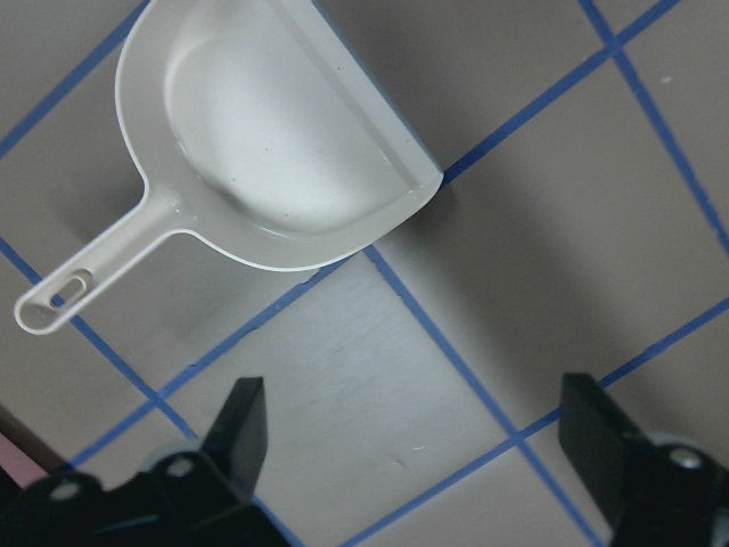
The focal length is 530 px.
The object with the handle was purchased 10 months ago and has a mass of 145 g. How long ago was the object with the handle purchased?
10 months ago

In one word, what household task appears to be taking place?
Sweeping

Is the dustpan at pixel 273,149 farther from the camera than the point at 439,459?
no

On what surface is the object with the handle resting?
On the tiled floor

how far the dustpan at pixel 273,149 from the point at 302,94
4.8 centimeters

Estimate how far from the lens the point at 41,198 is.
43.5 centimeters

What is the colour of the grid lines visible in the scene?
Blue

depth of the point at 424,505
48.7 centimeters

